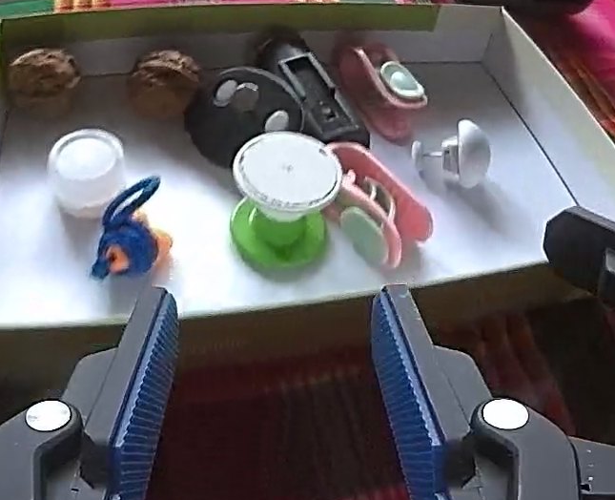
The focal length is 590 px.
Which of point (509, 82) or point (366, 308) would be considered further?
point (509, 82)

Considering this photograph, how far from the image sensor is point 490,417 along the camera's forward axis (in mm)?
82

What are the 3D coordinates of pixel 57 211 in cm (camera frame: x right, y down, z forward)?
(-8.9, -1.2, 19.6)

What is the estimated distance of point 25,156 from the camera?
0.207 metres

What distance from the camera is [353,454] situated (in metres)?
0.165

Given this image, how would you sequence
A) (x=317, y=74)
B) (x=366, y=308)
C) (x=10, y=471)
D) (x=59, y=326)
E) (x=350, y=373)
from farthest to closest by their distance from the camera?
(x=317, y=74) > (x=350, y=373) > (x=366, y=308) > (x=59, y=326) > (x=10, y=471)

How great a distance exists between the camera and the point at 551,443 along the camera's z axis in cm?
7.6

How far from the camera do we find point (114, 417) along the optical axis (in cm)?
8.2

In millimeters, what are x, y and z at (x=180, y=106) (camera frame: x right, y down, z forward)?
(-49, -55, 220)

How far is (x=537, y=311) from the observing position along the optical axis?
204mm

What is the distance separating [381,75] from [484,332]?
0.114 m

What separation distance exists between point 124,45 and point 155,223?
0.086m

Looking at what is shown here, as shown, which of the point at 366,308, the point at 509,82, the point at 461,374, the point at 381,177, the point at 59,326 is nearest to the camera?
the point at 461,374

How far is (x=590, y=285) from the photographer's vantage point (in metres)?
0.135

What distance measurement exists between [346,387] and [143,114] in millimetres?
131

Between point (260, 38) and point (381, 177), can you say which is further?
point (260, 38)

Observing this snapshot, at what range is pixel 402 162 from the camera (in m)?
0.238

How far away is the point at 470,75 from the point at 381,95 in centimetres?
7.4

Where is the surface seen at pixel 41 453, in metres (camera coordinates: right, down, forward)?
(-0.036, 0.029, 0.072)

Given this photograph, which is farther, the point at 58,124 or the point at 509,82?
the point at 509,82

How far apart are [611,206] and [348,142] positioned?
0.370 ft

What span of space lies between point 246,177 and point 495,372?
0.104 m

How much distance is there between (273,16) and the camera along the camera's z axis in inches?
9.41
